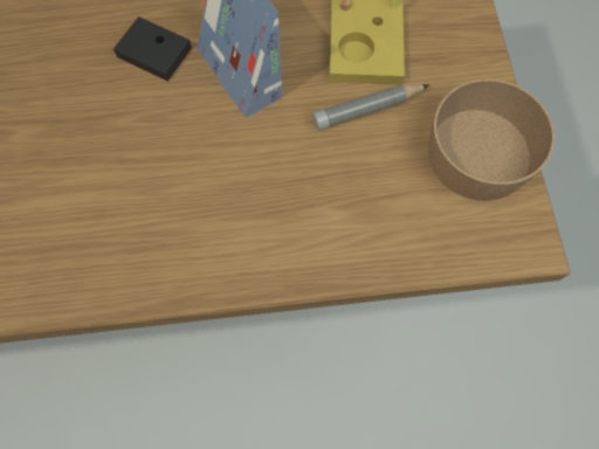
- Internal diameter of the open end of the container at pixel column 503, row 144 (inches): 4.1
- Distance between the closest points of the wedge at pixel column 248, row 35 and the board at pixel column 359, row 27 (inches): 2.1
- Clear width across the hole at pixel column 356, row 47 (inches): 1.5
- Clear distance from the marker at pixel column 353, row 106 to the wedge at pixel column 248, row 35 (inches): 1.6
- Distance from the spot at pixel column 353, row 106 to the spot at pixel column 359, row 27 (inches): 3.9
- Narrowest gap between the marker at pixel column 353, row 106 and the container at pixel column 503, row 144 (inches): 1.3
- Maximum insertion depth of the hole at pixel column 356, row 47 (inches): 0.6
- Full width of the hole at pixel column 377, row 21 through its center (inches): 0.5
